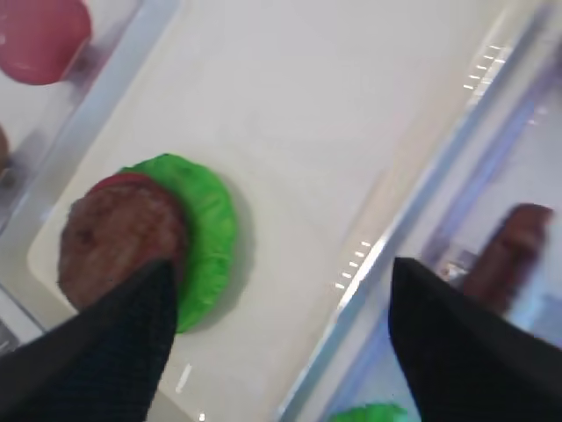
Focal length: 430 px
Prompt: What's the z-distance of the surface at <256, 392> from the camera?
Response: 272 millimeters

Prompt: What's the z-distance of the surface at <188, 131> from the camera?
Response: 317 millimeters

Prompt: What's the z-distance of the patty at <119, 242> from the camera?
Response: 269 millimeters

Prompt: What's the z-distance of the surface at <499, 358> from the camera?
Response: 70 millimeters

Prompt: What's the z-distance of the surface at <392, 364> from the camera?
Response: 253 millimeters

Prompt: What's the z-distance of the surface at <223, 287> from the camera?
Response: 289 millimeters

